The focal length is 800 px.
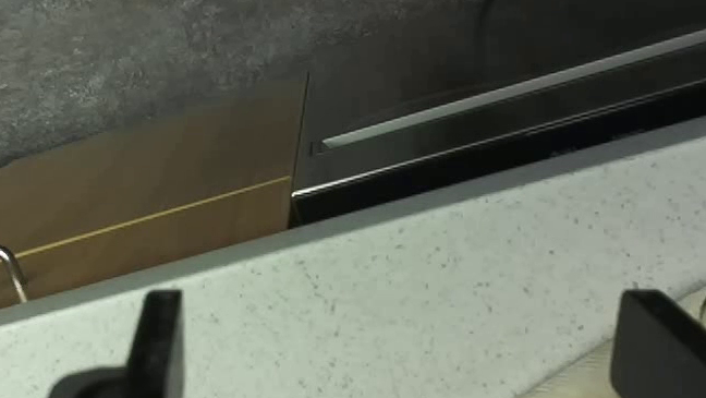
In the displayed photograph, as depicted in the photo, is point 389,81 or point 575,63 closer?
point 575,63

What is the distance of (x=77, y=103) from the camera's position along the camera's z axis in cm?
129.1

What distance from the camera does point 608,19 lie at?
664mm

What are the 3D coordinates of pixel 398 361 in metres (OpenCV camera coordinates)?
(0.020, 0.075, 0.372)

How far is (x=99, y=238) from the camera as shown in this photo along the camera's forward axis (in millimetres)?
542

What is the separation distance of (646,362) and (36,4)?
4.172ft

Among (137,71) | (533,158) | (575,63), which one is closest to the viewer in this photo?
(533,158)

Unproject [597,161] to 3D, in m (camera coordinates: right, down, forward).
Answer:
(0.101, -0.015, 0.353)

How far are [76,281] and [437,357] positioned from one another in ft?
0.722

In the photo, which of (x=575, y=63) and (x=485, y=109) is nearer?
(x=485, y=109)

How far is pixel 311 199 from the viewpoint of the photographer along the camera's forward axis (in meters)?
0.422

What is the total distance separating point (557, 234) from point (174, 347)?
0.252m

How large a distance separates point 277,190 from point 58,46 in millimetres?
895

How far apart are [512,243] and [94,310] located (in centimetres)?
19.4

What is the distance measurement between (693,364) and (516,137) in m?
0.273

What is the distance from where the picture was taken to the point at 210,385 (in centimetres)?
37.6

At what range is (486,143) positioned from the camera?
1.339 ft

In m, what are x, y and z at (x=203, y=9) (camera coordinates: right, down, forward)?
(-0.237, -0.299, 1.245)

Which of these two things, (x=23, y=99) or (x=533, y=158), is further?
(x=23, y=99)

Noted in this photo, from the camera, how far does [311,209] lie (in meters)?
0.421

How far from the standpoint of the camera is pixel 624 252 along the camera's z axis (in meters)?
0.359

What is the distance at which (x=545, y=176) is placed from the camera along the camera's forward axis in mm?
353

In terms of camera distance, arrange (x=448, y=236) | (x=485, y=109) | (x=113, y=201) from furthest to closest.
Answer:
(x=113, y=201), (x=485, y=109), (x=448, y=236)
